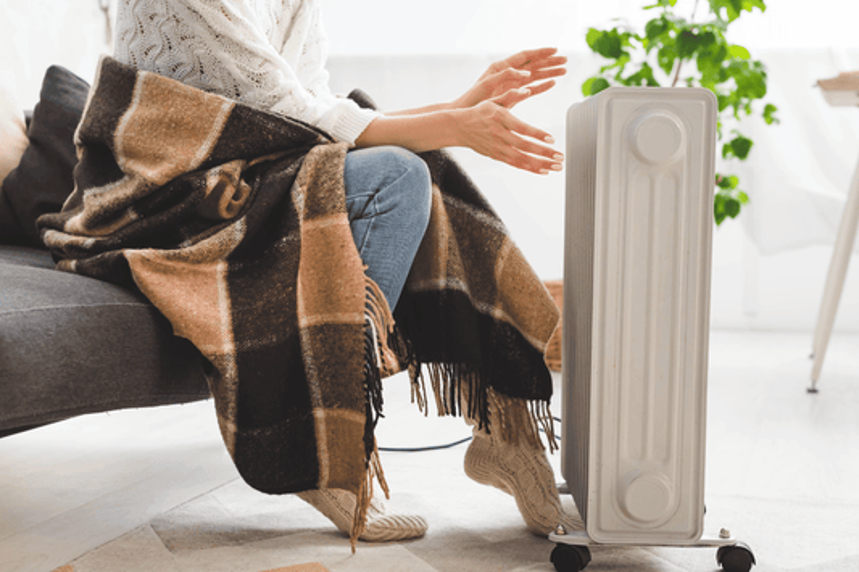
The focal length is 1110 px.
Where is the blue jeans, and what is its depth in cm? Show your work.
Position in the image: (387, 211)
Edges: (384, 147), (392, 310)
Apparent span = sqrt((392 - 384)**2 + (310 - 147)**2) = 163 px
Real span ~ 20.4 cm
Distance from the camera = focal length * real span / apparent span = 1110 * 20.4 / 163 = 138.9 cm
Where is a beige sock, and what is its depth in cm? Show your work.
Position in the image: (376, 516)
Edges: (298, 495), (423, 534)
Apparent span = sqrt((423 - 298)**2 + (534 - 495)**2) = 131 px
Real span ~ 16.9 cm
Distance from the camera = focal length * real span / apparent span = 1110 * 16.9 / 131 = 143.2 cm
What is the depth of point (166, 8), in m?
1.44
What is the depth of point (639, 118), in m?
1.25
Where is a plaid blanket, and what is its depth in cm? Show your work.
Position in the image: (295, 279)
Edges: (78, 144), (551, 439)
Apparent span = sqrt((551 - 78)**2 + (439 - 144)**2) = 557 px
Real span ~ 69.9 cm
Distance from the camera = focal length * real span / apparent span = 1110 * 69.9 / 557 = 139.3 cm
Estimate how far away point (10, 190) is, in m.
1.77
